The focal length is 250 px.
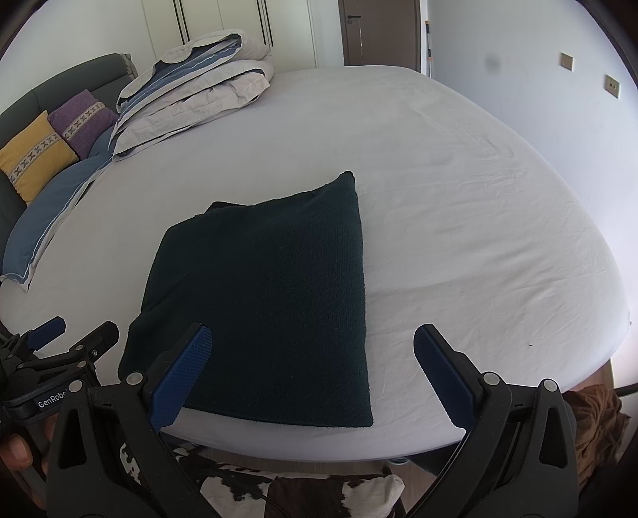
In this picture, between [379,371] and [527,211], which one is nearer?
[379,371]

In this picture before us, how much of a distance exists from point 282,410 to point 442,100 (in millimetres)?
1045

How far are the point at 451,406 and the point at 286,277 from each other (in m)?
0.21

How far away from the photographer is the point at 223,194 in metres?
0.44

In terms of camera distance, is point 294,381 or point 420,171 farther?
point 420,171

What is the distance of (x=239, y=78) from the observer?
2.389 ft

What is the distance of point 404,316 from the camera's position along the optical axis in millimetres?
248

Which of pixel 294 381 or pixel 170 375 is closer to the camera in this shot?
pixel 170 375

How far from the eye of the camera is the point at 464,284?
0.26 metres

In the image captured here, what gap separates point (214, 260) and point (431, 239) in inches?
11.07

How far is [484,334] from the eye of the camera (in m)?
0.22

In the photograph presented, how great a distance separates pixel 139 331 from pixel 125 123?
3.459 feet

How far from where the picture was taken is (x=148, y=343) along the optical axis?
8.97 inches

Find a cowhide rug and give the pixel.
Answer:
(302, 490)

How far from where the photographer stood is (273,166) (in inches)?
18.67

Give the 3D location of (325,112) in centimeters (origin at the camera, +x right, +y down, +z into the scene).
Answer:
(2.6, -45.4, 65.2)

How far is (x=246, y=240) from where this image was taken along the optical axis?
0.987 ft

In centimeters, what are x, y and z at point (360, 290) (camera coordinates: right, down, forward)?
(4.5, 2.7, 25.3)
